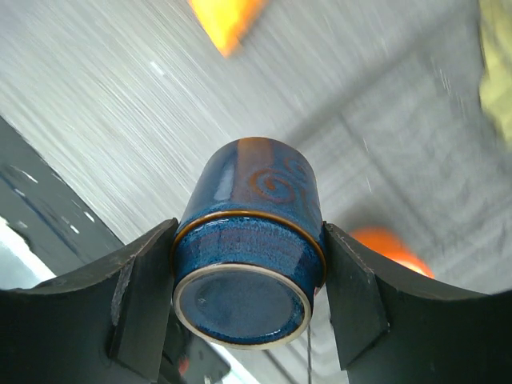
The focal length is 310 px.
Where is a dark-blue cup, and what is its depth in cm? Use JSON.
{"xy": [248, 260], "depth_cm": 9.8}
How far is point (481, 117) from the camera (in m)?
0.36
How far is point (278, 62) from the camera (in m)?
0.36
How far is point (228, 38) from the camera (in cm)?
33.7
